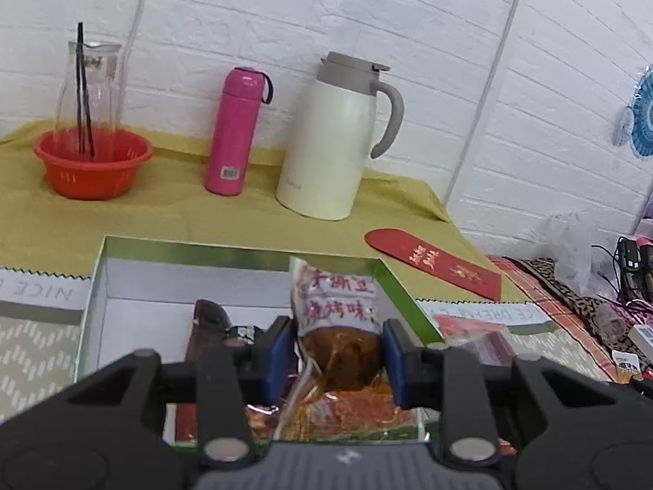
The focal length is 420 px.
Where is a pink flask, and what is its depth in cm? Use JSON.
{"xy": [248, 87], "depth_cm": 58.9}
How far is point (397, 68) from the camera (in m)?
0.724
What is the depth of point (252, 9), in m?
0.597
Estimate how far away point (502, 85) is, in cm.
80.5
